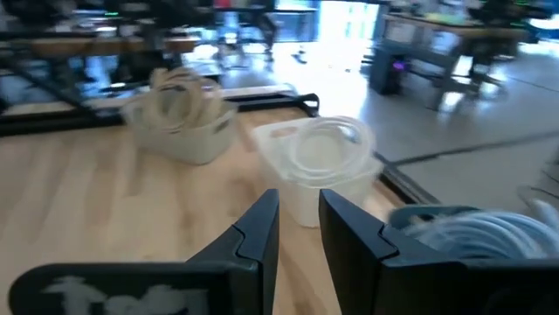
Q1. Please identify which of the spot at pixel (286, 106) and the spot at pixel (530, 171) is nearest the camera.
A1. spot at pixel (286, 106)

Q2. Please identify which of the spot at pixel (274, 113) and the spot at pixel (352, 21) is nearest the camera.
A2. spot at pixel (274, 113)

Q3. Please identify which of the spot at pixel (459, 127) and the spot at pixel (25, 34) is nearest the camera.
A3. spot at pixel (25, 34)

